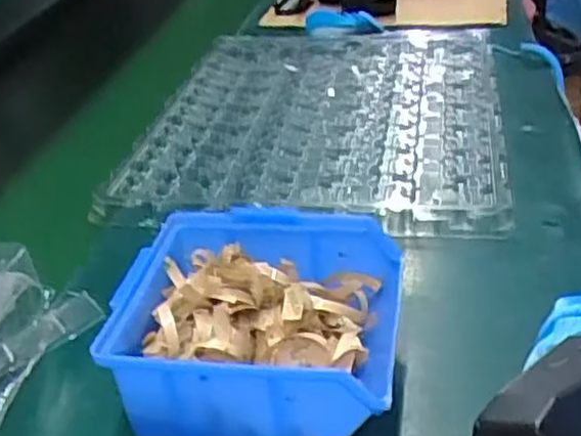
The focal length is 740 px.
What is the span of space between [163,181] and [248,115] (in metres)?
0.13

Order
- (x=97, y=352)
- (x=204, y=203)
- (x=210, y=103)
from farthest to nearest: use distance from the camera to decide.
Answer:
1. (x=210, y=103)
2. (x=204, y=203)
3. (x=97, y=352)

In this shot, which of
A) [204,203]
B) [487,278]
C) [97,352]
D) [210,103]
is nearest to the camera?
[97,352]

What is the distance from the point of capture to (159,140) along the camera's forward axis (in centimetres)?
61.5

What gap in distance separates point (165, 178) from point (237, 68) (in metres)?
0.22

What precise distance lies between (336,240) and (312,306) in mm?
43

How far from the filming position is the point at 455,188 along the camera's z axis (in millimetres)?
538

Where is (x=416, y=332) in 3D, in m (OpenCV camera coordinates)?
(0.073, 0.065, 0.418)

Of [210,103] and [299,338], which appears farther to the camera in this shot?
[210,103]

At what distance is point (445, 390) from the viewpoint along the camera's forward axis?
1.235ft

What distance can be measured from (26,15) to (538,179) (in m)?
1.22

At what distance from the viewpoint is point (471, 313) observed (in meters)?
0.43

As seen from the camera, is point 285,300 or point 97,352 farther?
point 285,300

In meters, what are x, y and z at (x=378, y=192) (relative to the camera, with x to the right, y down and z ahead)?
(0.064, -0.018, 0.536)

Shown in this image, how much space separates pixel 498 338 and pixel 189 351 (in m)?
0.18

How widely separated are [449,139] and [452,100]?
8.3 cm

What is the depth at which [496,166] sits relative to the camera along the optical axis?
0.55 m

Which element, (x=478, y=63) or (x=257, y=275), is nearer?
(x=257, y=275)

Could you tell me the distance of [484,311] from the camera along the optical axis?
432mm

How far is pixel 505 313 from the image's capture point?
427 millimetres

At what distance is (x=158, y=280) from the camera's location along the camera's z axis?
382 mm

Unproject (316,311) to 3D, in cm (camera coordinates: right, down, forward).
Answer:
(1.4, 4.9, 38.0)

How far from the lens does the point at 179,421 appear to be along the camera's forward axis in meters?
0.34
